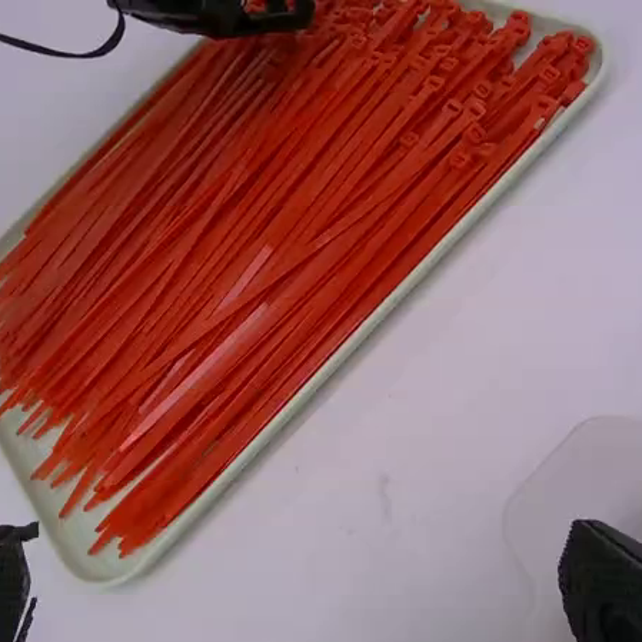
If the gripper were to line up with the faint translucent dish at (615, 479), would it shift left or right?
right
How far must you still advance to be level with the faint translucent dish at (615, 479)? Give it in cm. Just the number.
6.7
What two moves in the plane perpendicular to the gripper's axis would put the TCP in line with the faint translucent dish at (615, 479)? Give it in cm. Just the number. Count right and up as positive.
9.8, -3.8
